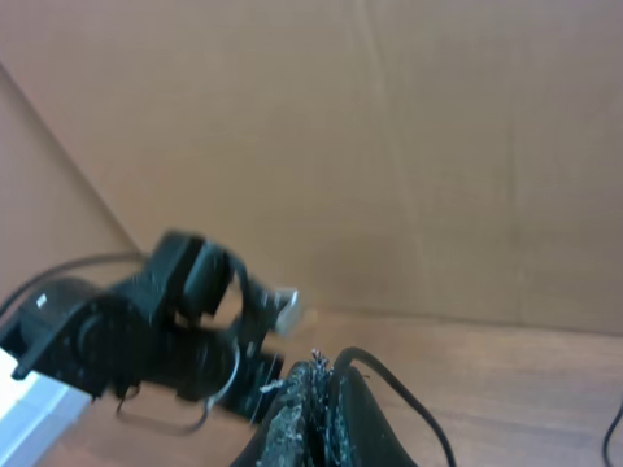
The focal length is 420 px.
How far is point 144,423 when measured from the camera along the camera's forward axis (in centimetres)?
80.3

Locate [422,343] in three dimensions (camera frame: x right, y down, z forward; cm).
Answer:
(18.9, 18.6, 70.5)

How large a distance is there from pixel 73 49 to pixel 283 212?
40.6cm

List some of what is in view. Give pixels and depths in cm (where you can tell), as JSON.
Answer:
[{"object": "black cable strand", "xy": [397, 382]}, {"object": "cardboard wall", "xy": [443, 130], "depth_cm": 49.2}]

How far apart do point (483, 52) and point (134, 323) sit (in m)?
0.404

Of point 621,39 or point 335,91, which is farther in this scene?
point 335,91

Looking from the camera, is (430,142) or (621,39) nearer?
(621,39)

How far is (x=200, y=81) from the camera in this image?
0.594 meters

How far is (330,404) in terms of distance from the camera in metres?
0.074

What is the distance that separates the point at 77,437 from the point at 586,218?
95.8cm

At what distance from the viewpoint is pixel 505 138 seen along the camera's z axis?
1.529ft

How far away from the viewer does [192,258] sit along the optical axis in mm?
360

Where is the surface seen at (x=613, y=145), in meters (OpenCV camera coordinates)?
(0.318, -0.092, 0.422)

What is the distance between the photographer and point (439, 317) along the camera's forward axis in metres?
0.728

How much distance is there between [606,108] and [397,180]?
25.1 cm

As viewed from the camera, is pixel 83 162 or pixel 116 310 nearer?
pixel 116 310

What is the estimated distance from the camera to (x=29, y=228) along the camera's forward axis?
0.883 metres

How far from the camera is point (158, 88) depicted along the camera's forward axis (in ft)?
2.091
